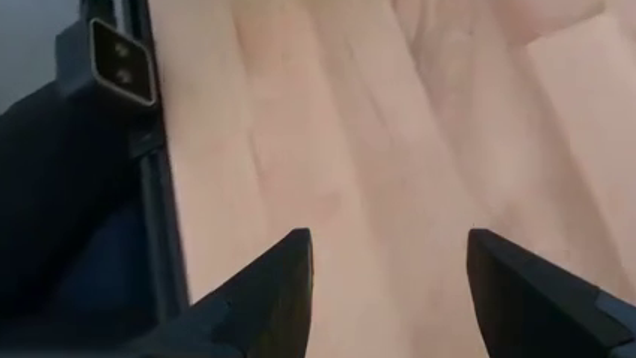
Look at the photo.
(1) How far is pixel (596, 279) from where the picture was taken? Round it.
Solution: Approximately 19 cm.
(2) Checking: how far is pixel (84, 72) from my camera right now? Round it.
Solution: Approximately 26 cm.
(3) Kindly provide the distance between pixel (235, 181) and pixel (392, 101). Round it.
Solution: Approximately 10 cm.
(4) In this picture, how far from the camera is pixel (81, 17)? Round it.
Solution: Approximately 28 cm.
